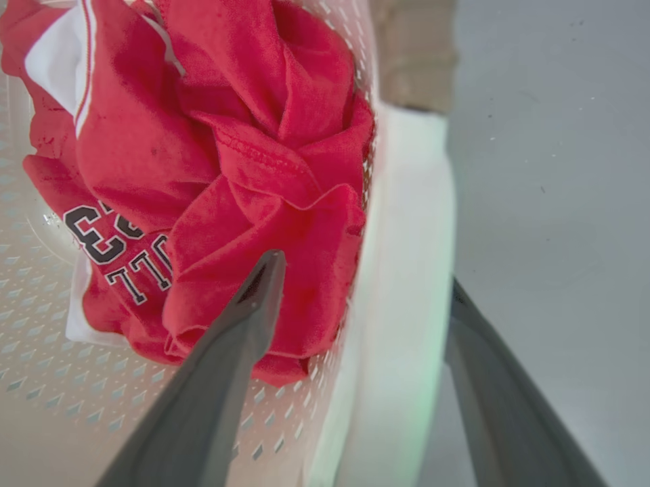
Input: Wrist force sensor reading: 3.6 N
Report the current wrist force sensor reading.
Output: The wrist force sensor reads 3.6 N.
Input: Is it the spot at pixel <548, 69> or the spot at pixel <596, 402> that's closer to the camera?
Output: The spot at pixel <548, 69>
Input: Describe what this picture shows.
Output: A robot's gripper fingers straddle the rim of a pale perforated basket that holds crumpled red clothing with black and white lettering, above a plain grey surface.
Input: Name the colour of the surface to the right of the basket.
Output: Plain grey
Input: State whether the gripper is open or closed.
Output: The gripper is open, with its two fingers on either side of the rim.
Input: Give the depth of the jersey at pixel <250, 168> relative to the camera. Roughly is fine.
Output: Approximately 140mm
